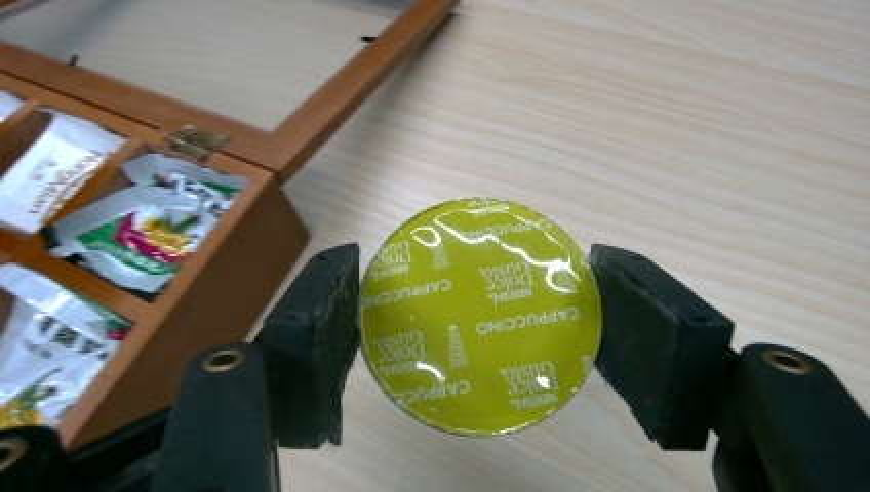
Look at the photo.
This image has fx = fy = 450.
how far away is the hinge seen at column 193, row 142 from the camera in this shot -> It's about 18.6 cm away.
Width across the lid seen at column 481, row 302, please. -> roughly 4.8 cm
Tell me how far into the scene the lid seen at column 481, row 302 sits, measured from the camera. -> It's 8.8 cm away.
